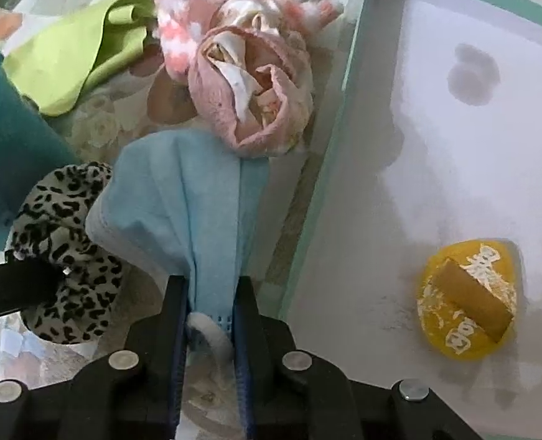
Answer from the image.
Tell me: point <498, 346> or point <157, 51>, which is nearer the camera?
Between point <498, 346> and point <157, 51>, the one more in the foreground is point <498, 346>.
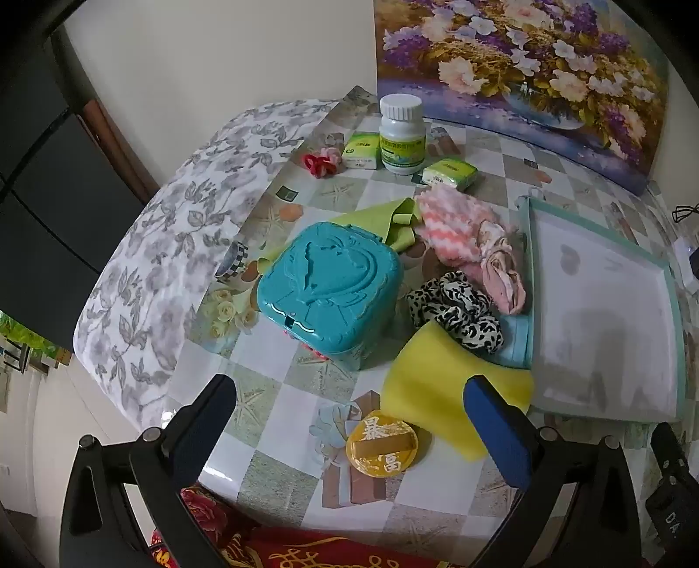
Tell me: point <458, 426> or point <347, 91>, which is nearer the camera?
Between point <458, 426> and point <347, 91>, the one more in the foreground is point <458, 426>.
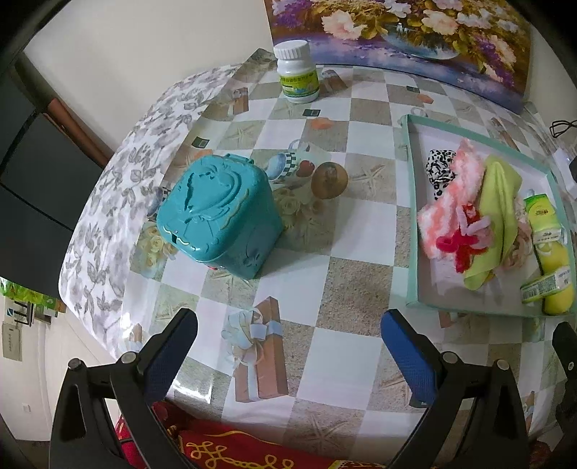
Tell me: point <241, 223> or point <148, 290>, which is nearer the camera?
Between point <241, 223> and point <148, 290>, the one more in the foreground is point <241, 223>.
